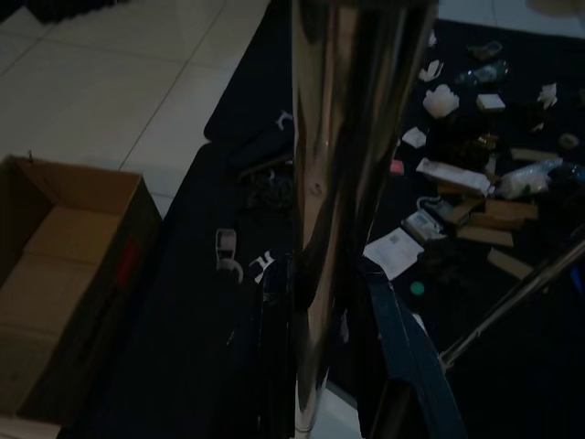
Input: Range to the dustpan pole at (346, 182)?
Output: roughly 0.06 m
Input: Along the viewing direction, how far away is the surface at (43, 162)?
Output: roughly 0.74 m
Input: Can you tell me whether the surface at (112, 361) or the surface at (315, 281) is closer to the camera?
Output: the surface at (315, 281)
Input: Tell me how much more distant the surface at (409, 294) is than the surface at (50, 359).
Output: roughly 0.26 m
Input: The surface at (433, 381) — depth?
Output: roughly 0.06 m
Input: What's the length of the vector from the surface at (433, 381) to the dustpan pole at (346, 182)?
Output: roughly 0.04 m
